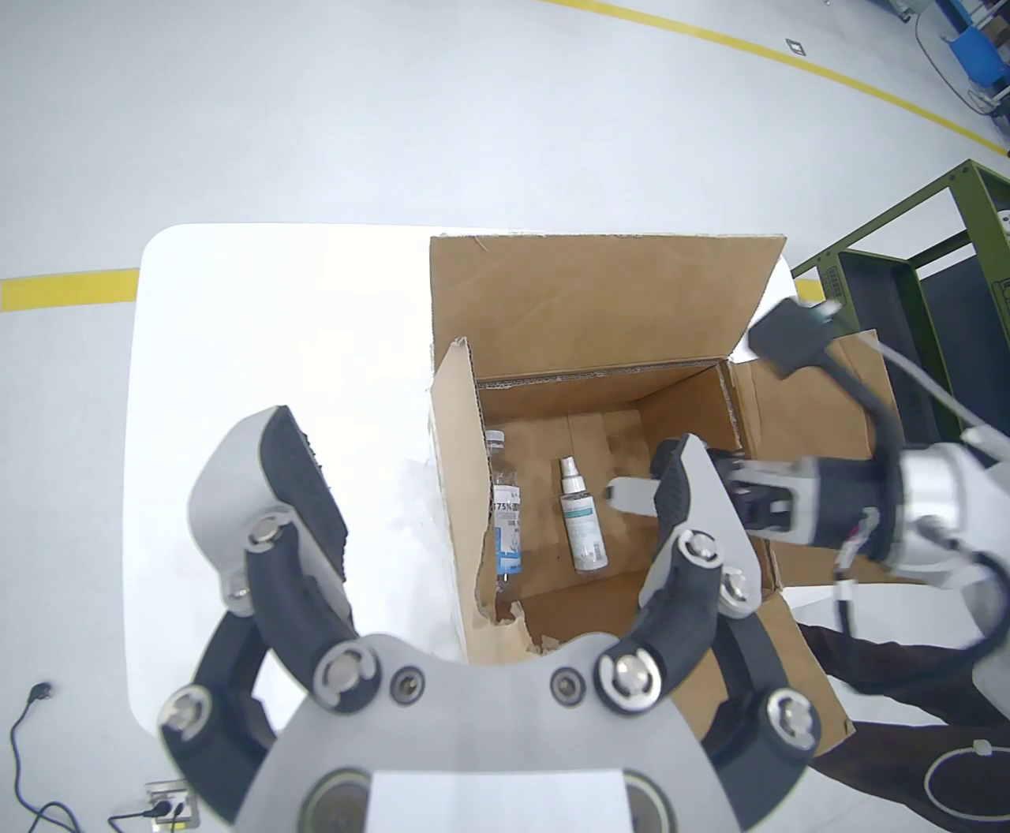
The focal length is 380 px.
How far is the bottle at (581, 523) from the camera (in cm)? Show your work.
Actual span ≈ 13.8 cm
Edge pixels: (567, 456), (592, 571)
Span in pixels = sqrt((592 - 567)^2 + (571 - 456)^2) = 118 px
Distance = focal length * actual span / span in pixels = 380 * 13.8 / 118 = 44.4 cm
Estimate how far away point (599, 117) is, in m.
1.493
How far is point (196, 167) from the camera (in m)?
1.093
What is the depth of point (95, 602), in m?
0.837
